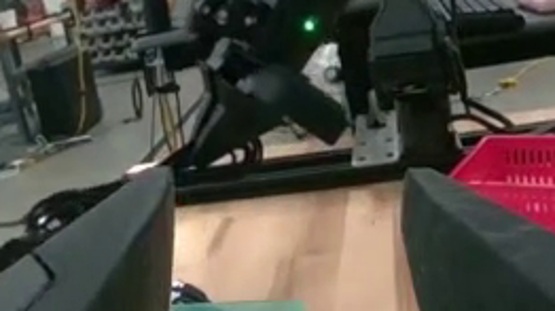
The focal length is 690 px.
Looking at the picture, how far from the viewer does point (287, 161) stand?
0.95 meters

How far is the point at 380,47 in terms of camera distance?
71.2 centimetres

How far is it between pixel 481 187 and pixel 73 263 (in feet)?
2.05

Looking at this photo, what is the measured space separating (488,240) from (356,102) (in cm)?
88.3

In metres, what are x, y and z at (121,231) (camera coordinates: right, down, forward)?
(-0.018, 0.009, 0.081)

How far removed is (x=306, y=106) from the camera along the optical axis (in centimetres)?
47.3

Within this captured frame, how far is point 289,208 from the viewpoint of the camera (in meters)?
0.86

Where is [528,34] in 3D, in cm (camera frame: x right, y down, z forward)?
(48.3, -23.6, 134.3)

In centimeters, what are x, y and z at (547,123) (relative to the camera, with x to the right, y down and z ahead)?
(33.2, -4.2, 87.2)

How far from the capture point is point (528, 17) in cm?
137.9

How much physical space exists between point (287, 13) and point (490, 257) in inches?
16.61

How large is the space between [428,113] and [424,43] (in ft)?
0.46

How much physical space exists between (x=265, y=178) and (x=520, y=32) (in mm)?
694

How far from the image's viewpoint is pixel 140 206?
0.294 ft

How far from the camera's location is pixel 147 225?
84mm

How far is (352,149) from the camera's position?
3.060 ft

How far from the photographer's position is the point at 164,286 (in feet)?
0.32

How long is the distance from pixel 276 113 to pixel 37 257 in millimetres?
420
